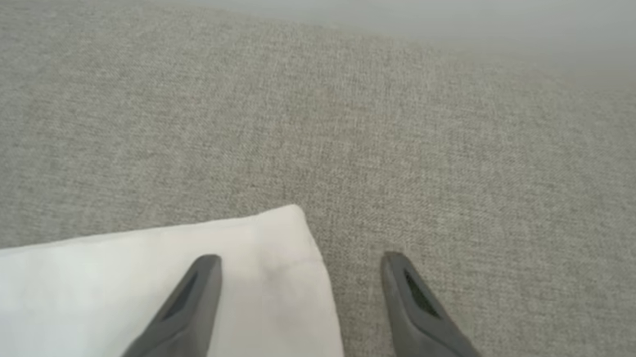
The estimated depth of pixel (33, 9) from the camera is 6.3 inches.
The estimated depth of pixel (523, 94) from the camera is 5.7 inches.
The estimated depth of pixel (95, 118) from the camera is 4.9 inches.
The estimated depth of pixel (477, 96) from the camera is 5.5 inches.
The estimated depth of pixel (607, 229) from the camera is 4.4 inches.
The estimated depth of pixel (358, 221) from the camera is 4.4 inches.
